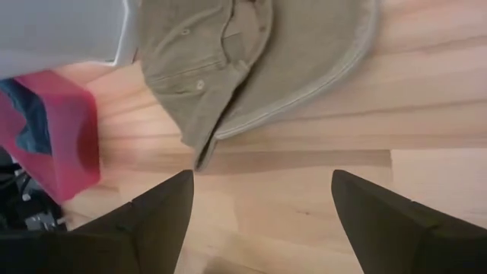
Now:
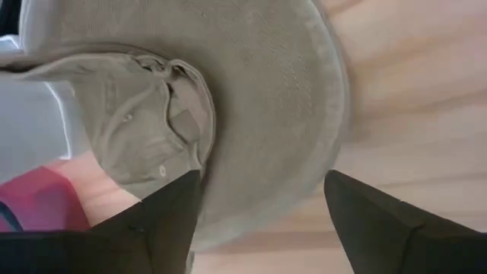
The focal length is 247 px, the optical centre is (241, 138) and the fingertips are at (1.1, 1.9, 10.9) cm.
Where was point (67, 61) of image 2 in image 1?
out of view
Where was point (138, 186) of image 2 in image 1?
[171, 98]
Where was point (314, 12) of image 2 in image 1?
out of view
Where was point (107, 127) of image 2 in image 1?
[162, 40]
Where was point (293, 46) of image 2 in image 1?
out of view
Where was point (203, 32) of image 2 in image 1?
out of view
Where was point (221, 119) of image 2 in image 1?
[272, 37]
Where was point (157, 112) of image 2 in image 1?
[215, 30]
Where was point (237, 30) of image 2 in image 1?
out of view
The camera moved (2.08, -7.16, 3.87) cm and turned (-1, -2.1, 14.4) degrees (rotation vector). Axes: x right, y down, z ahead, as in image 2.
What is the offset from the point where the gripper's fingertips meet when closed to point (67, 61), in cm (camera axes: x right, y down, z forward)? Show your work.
In image 1: out of view, so can't triangulate
Estimated depth ≈ 13.8 cm
Right of the camera = (x − centre x) × depth / focal length = (67 − 241) × 13.8 / 247 = -9.7 cm
Down from the camera = (y − centre y) × depth / focal length = (61 − 138) × 13.8 / 247 = -4.3 cm
From the fingertips = (right, down, depth) − fingertips = (-9.7, -4.3, 13.8) − (1.1, 1.9, 10.9) = (-10.8, -6.2, 2.9) cm
If I closed now, would that point be between the fingertips? no
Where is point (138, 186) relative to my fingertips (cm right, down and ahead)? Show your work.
In image 1: (171, 98)
Lens distortion: small
Corrected for the turn = (171, 98) rotated by (1, 2.1, -14.4) degrees = (172, 111)
Shift in y = 111 − 186 = -75 px
Pixels from centre = 111 − 138 = -27 px
Depth = (focal length × move down − pixels from centre × move ahead) / shift = (247 × (-7.16) − (-27) × 3.87) / (-75) = (-1768.52 − (-104.49)) / (-75) = -1664.03 / (-75) = 22.2 cm
Right of the camera = (x − centre x) × depth / focal length = (138 − 241) × 22.2 / 247 = -9.3 cm
Down from the camera = (y − centre y) × depth / focal length = (186 − 138) × 22.2 / 247 = 4.3 cm
From the fingertips = (right, down, depth) − fingertips = (-9.3, 4.3, 22.2) − (1.1, 1.9, 10.9) = (-10.4, 2.4, 11.3) cm
If I closed now, would that point be between the fingertips? no
